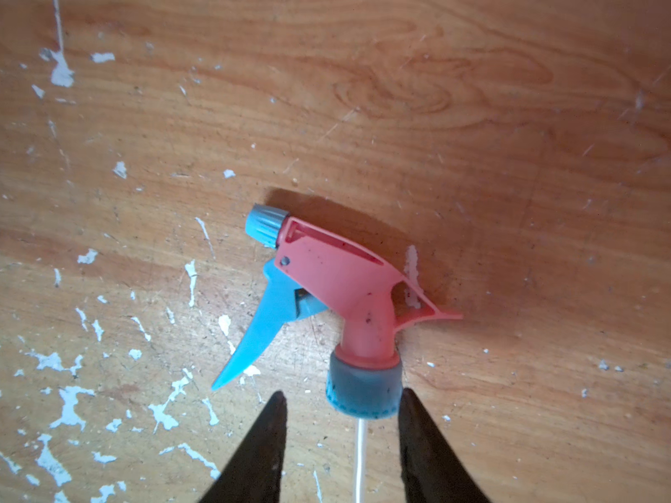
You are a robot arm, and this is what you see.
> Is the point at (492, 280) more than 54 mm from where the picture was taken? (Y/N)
Y.
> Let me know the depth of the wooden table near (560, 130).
106 mm.
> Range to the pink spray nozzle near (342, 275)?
107 mm.
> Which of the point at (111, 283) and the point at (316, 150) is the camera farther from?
The point at (111, 283).
